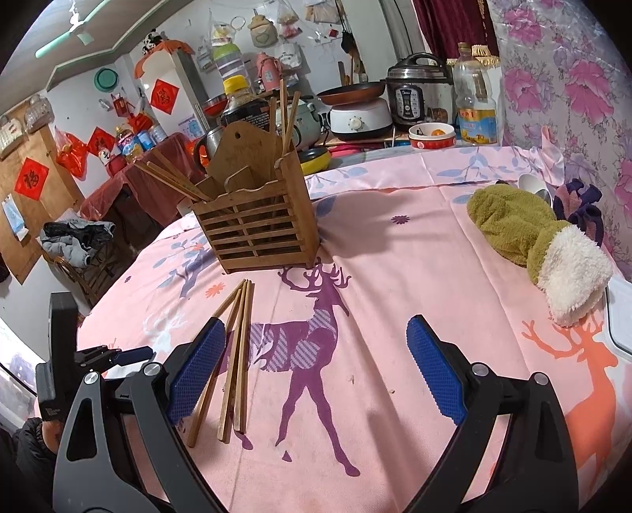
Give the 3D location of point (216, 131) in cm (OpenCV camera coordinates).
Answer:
(-44.1, -53.2, 90.7)

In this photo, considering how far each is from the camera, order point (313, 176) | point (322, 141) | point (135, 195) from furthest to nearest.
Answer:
point (135, 195), point (322, 141), point (313, 176)

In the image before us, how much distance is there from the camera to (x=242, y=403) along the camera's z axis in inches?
6.91

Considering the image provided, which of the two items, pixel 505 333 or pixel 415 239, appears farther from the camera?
pixel 415 239

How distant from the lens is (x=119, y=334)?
0.957 ft

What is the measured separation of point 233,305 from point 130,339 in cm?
19.9

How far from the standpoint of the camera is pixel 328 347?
7.95 inches

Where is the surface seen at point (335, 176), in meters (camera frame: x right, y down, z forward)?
(0.041, -0.165, 0.506)

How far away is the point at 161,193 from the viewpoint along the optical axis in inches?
61.30

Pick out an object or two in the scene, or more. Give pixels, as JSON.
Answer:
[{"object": "spoon", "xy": [533, 188]}]

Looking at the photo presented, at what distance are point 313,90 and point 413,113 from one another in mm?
1731

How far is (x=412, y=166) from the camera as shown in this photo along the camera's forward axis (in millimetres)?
446

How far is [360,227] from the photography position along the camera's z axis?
338 millimetres

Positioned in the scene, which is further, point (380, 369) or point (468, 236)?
point (468, 236)

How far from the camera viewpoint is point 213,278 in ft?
1.140

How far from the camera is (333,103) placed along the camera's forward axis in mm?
702

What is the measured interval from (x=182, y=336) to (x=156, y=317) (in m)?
0.086

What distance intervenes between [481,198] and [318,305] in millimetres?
210
